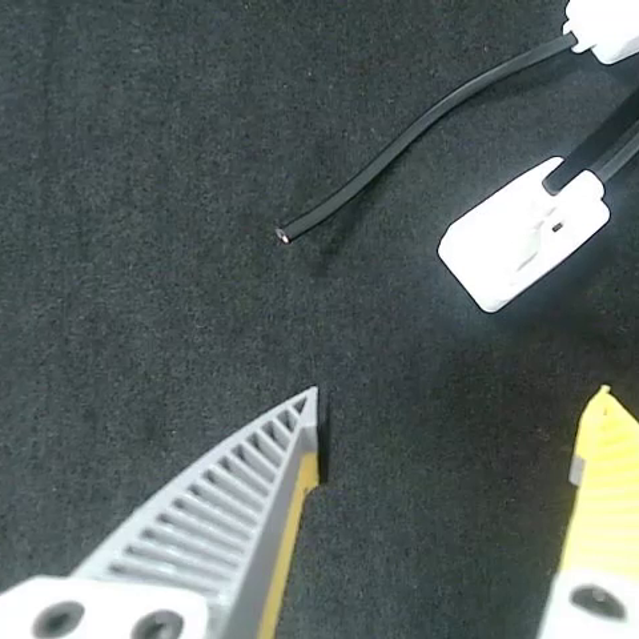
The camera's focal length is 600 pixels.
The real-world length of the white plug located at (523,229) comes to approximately 5.2 cm.
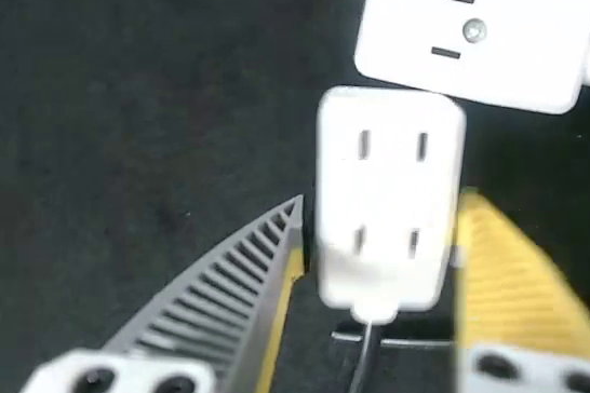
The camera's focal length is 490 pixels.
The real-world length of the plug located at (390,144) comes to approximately 5.3 cm.
